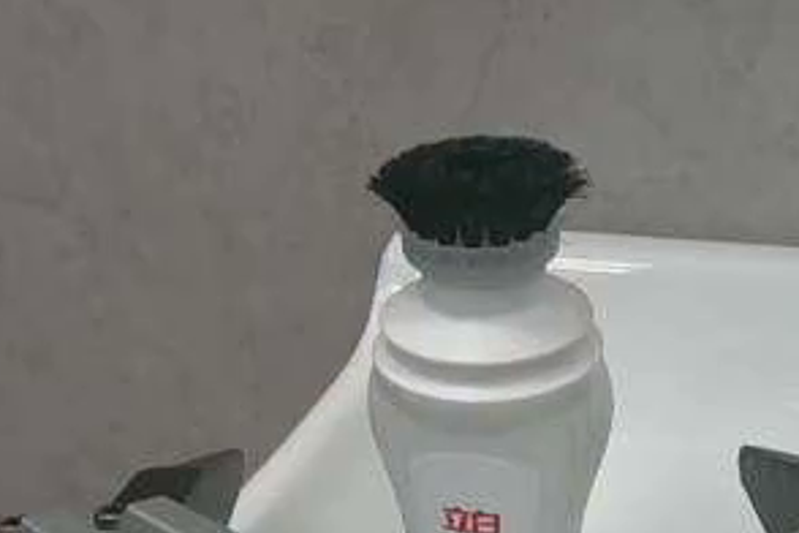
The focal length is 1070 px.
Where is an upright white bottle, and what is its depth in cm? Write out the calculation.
Location: (490, 414)
Edges: (373, 349), (601, 349)
Size in pixels = 601 - 373 = 228 px
Actual size ~ 3.8 cm
Distance from the camera = focal length * actual size / size in pixels = 1070 * 3.8 / 228 = 17.8 cm
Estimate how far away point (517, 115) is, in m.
0.365
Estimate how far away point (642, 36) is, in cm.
34.3
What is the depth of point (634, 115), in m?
0.352
